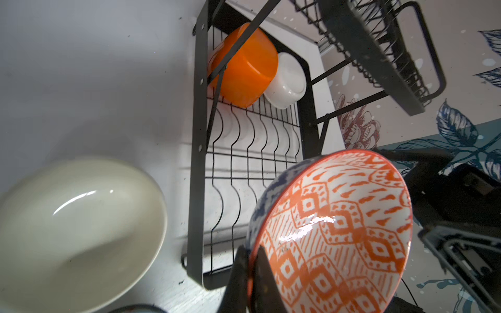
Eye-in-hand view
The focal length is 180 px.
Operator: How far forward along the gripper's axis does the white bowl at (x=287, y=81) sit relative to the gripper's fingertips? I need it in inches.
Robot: Close to 12.5 inches.
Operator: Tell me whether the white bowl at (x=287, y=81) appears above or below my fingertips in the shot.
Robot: The white bowl at (x=287, y=81) appears above the fingertips in the shot.
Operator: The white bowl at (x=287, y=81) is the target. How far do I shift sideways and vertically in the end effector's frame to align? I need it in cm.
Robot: Shift 8.2 centimetres right and 4.9 centimetres up.
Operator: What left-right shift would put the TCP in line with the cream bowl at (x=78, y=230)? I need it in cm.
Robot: From here, 17.1 centimetres left.
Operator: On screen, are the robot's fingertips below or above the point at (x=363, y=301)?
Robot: The robot's fingertips appear above the point at (x=363, y=301) in the picture.
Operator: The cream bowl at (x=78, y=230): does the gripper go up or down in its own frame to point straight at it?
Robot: It's down in the gripper's frame.
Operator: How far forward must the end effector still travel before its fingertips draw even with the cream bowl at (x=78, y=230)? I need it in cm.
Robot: 6.7 centimetres forward.
